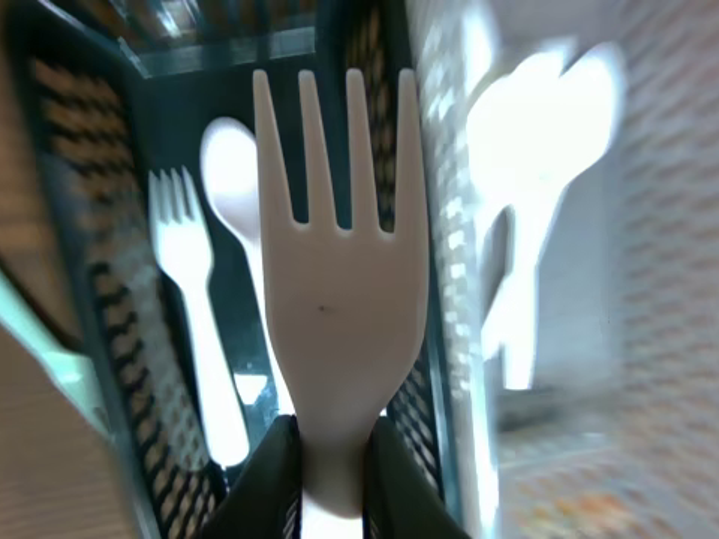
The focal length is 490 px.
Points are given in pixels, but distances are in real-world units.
distance from point <673, 327> to point <80, 445>? Don't use digits.
thirty-five centimetres
How far into the scene is point <325, 413>, counting from the camera? Don't use digits.
eight centimetres
Tell me: point <695, 396> or point <273, 400>, which is nearer the camera?
point <273, 400>
Find the distance between point <577, 93> and the camera. Don't use digits.
twenty-six centimetres
Which object has the greater depth, point <165, 169> or point <673, 327>?
point <673, 327>
How far back from the lens is point <80, 445>? Don't use digits.
twenty-six centimetres
